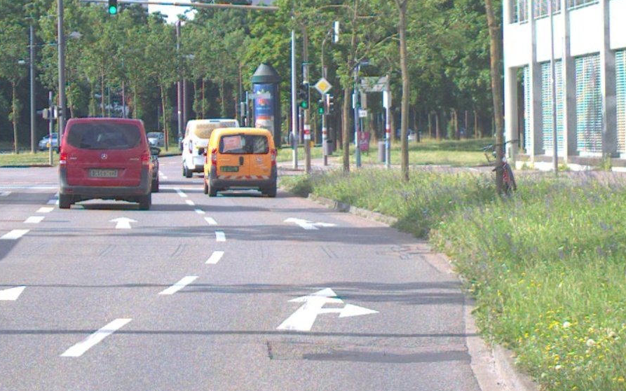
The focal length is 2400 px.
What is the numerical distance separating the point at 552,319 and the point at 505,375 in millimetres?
1134

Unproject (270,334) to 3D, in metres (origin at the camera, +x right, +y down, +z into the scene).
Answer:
(-0.32, 1.05, 18.24)

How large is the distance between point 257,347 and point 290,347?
0.32 m

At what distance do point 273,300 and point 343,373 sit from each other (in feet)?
19.6

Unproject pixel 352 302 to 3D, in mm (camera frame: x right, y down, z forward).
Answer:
(352, 954, 21675)

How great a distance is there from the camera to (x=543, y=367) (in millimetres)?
14246

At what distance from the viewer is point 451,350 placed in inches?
683

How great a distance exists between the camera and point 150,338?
17869 millimetres

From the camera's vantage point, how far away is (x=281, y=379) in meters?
15.3

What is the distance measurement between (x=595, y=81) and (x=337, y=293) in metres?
45.5

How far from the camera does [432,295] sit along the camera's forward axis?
22.7 meters

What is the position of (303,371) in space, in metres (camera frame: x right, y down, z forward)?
(-0.06, 1.16, 15.88)

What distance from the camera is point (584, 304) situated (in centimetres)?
1701

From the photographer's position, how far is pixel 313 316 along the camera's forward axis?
19.9 meters

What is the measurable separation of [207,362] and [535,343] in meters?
2.21

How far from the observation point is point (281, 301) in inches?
837

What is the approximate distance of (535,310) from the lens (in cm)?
1643
